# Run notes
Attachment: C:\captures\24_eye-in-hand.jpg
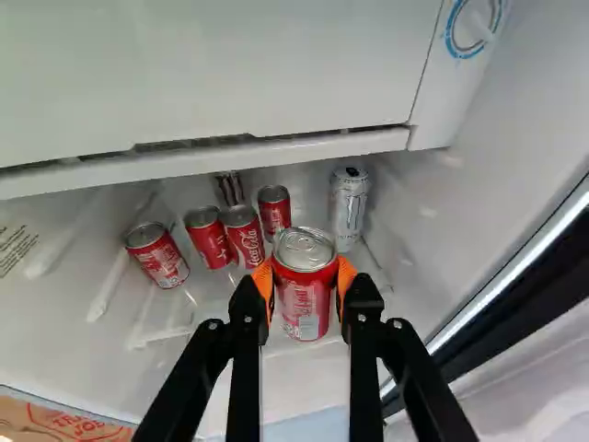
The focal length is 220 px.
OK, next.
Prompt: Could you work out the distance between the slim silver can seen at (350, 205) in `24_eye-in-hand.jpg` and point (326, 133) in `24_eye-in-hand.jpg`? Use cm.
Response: 17.3

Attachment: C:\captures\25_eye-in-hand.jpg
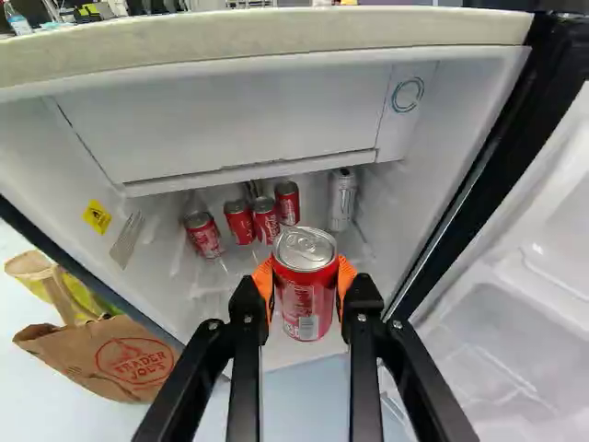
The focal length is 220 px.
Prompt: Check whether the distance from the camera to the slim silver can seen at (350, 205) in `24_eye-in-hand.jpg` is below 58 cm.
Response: yes

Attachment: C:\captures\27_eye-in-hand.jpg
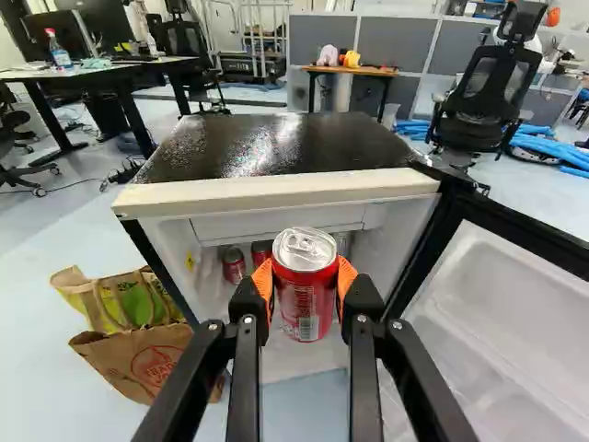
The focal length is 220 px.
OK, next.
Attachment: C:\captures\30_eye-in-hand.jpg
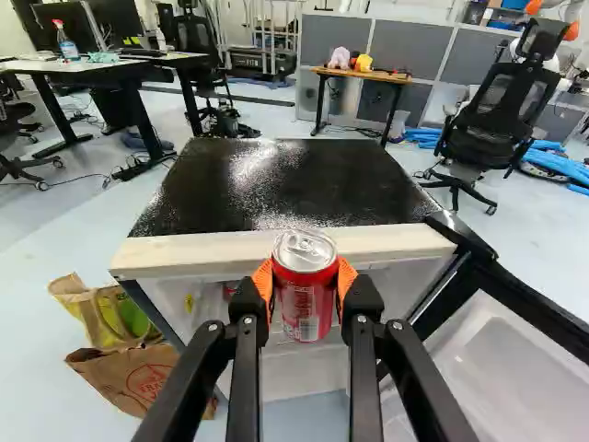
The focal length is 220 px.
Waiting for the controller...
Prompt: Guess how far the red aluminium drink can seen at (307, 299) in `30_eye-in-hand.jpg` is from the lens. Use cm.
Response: 18.0

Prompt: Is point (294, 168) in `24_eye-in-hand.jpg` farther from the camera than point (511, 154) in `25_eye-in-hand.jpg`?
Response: yes

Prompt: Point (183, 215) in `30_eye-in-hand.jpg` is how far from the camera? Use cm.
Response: 31.1

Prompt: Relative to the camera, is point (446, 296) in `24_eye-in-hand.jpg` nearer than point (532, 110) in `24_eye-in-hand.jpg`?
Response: no

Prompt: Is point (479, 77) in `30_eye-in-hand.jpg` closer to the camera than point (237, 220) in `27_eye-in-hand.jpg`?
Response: no

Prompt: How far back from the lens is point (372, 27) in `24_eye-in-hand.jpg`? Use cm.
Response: 12.7

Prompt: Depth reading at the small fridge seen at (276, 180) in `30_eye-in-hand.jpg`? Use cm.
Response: 40.3

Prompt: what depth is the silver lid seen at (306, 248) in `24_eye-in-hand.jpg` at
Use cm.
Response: 17.5

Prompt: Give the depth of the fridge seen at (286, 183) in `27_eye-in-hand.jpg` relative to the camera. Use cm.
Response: 30.1

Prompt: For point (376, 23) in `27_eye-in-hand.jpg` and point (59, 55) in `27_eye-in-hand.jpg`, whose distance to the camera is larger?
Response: point (376, 23) in `27_eye-in-hand.jpg`

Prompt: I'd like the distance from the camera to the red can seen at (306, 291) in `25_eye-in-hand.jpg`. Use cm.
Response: 17.4

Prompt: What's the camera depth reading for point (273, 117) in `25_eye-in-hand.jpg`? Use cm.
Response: 23.5

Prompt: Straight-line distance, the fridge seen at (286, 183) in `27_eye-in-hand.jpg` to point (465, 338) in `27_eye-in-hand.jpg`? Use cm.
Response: 34.3

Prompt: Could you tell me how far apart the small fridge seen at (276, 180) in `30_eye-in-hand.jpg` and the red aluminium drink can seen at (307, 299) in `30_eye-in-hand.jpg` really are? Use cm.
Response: 27.3

